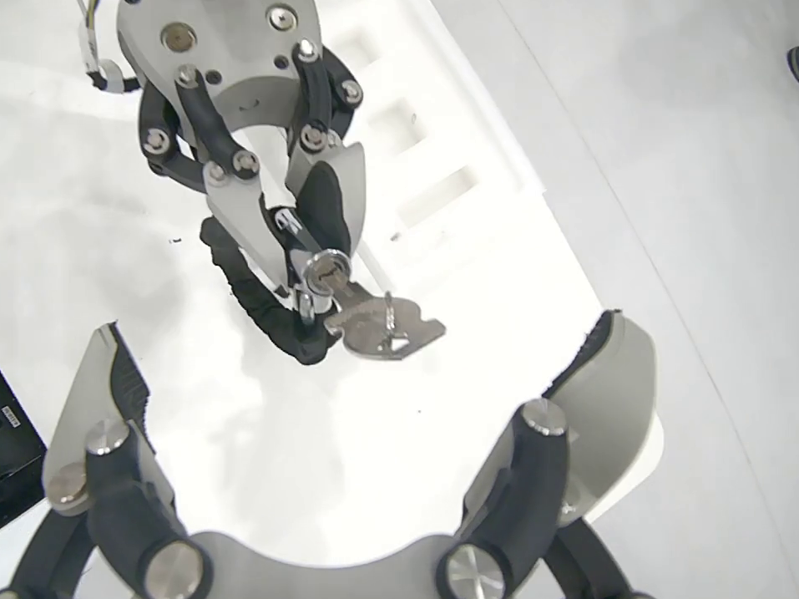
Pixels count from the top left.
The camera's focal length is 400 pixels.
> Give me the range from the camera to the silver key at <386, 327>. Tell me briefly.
The silver key at <386, 327> sits 115 millimeters from the camera.
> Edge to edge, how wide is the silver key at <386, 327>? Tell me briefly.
The true width of the silver key at <386, 327> is 19 millimeters.
